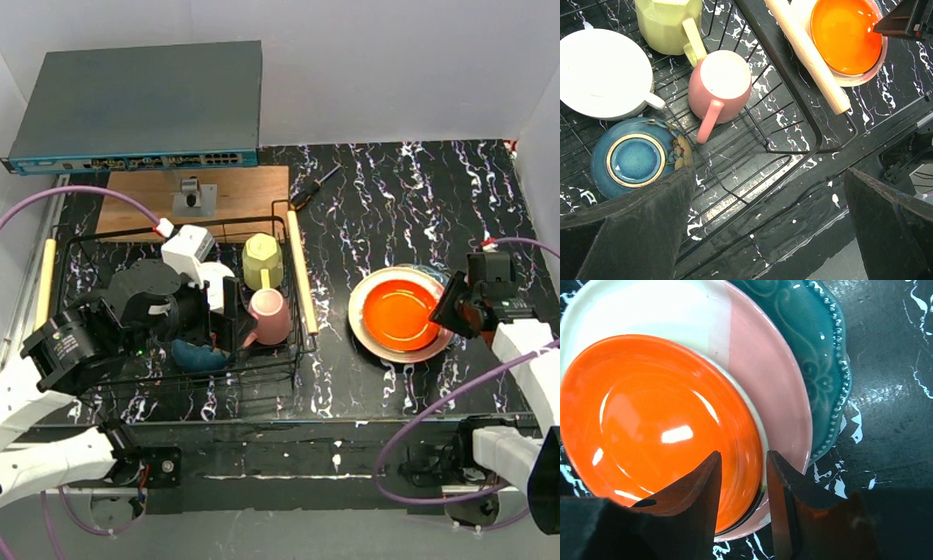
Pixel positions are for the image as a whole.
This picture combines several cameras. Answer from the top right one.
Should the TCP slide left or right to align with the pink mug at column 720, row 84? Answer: left
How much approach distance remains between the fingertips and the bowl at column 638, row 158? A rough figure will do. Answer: roughly 8 cm
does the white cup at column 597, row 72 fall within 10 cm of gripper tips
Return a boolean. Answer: false
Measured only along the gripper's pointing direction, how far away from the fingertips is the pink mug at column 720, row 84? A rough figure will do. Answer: roughly 15 cm
